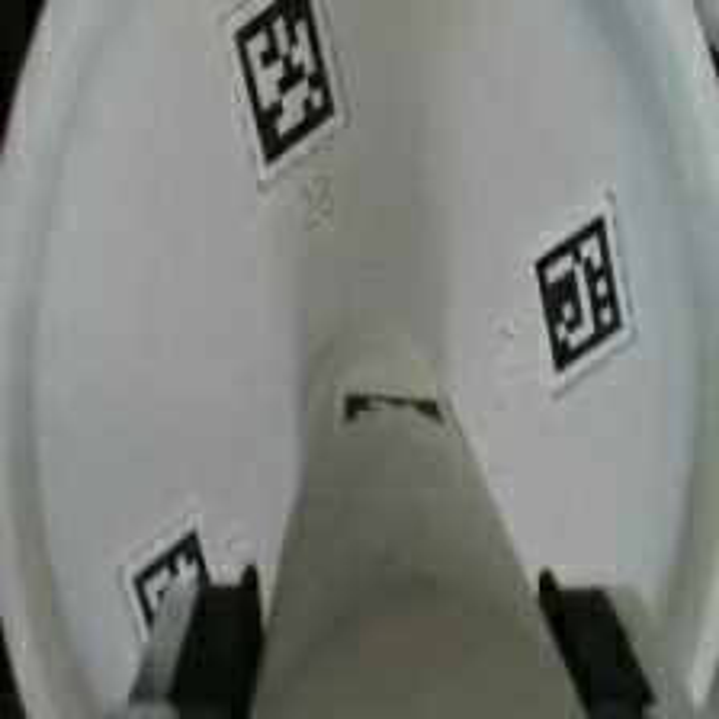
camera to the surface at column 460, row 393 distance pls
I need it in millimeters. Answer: Around 147 mm
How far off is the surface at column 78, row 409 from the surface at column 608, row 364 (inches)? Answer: Around 5.9 in
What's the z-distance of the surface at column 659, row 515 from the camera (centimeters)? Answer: Around 15.3 cm
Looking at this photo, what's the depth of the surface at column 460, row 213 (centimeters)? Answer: Around 14.1 cm
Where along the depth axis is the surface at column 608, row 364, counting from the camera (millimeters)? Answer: Around 147 mm
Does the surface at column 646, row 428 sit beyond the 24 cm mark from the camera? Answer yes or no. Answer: No
